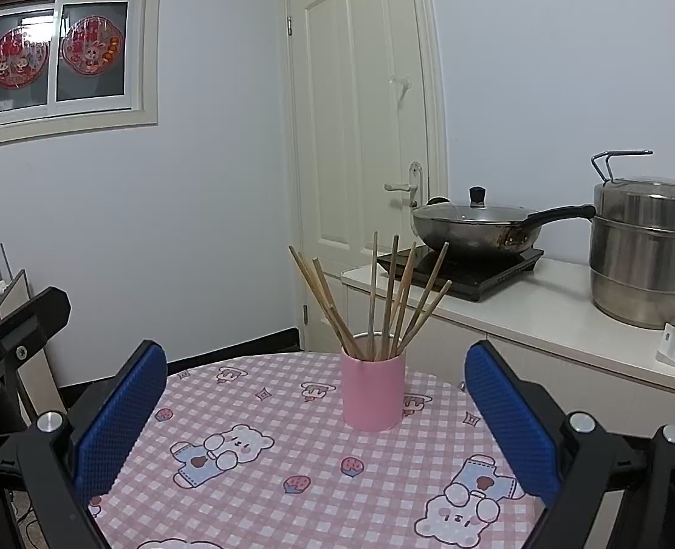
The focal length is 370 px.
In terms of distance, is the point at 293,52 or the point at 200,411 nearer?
the point at 200,411

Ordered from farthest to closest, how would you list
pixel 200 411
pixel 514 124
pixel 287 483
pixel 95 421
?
pixel 514 124
pixel 200 411
pixel 287 483
pixel 95 421

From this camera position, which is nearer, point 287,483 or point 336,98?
point 287,483

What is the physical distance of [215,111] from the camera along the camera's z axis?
63.69 inches

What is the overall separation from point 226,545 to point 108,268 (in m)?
1.545

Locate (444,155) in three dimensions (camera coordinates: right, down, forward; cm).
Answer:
(35.2, -37.8, 114.4)

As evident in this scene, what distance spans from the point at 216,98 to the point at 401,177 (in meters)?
0.996

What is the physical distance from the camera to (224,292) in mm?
1859

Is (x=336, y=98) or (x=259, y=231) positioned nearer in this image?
(x=336, y=98)

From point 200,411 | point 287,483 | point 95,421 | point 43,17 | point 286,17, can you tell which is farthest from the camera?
point 286,17

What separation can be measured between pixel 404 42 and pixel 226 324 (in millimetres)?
1564

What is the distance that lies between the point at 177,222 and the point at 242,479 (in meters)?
1.499

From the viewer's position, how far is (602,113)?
27.87 inches

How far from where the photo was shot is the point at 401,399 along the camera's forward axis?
46.1 centimetres

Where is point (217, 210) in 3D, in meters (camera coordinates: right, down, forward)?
(-0.584, -0.305, 1.742)

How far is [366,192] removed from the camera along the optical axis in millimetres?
1489

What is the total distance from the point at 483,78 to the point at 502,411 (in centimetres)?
112.6

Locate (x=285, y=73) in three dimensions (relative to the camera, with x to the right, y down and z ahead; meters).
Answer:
(-0.263, -1.033, 1.735)

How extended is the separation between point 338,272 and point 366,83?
0.849 m

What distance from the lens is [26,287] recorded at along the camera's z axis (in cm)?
115.7

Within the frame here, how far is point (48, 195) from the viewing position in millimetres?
1241

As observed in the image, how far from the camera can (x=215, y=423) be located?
0.466 m

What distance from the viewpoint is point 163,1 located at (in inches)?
51.37
